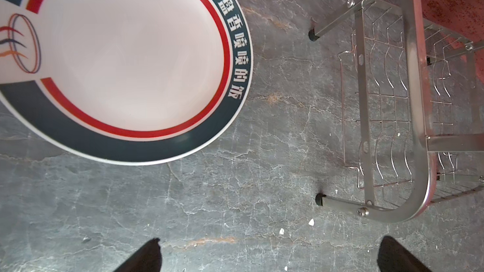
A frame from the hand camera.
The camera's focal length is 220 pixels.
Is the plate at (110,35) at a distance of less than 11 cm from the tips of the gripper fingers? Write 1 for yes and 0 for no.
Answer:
0
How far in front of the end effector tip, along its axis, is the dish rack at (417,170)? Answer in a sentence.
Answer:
The fingertips would come level with the dish rack at (417,170) after a forward move of 91 mm.
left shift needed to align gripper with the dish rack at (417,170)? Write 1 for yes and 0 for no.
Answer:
0
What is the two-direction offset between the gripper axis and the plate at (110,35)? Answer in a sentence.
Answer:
The in-plane displacement from the gripper axis to the plate at (110,35) amounts to 138 mm left and 67 mm up.
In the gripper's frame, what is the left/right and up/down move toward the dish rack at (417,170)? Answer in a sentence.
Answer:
In gripper coordinates, pointing the fingers straight at the dish rack at (417,170) calls for a shift of 128 mm right and 31 mm down.
